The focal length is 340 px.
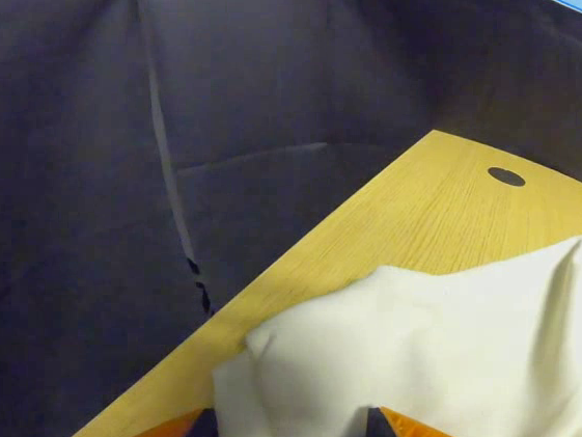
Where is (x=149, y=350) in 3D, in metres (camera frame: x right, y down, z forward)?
(-0.315, 0.316, 0.625)

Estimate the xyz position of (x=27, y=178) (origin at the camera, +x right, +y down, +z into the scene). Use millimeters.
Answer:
(-359, -85, 350)

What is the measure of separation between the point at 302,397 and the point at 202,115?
0.483 metres

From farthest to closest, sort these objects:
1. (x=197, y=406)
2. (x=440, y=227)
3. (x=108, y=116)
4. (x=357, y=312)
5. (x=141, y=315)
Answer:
(x=141, y=315) → (x=108, y=116) → (x=440, y=227) → (x=357, y=312) → (x=197, y=406)

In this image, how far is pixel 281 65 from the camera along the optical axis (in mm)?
494

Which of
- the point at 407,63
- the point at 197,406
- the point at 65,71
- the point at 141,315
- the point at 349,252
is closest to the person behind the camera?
the point at 197,406

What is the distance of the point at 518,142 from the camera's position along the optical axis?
17.98 inches

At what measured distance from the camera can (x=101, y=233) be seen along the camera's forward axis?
0.473 m

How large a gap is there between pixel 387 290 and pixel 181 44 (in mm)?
470

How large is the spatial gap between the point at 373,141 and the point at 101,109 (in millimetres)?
465

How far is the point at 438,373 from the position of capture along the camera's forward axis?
14.5 centimetres

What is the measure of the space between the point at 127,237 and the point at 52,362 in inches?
11.93

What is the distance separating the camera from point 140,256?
54.0cm

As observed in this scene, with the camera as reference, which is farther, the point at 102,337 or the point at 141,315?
the point at 141,315

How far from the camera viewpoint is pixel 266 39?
458mm

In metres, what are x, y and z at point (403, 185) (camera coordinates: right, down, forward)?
(0.123, -0.045, 0.353)

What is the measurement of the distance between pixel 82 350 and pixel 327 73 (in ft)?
2.362

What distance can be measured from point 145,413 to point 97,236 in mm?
420

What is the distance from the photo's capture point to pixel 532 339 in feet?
0.528

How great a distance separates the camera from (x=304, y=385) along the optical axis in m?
0.138

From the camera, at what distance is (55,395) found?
1.383 feet

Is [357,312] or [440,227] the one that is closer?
[357,312]

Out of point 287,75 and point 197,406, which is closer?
point 197,406
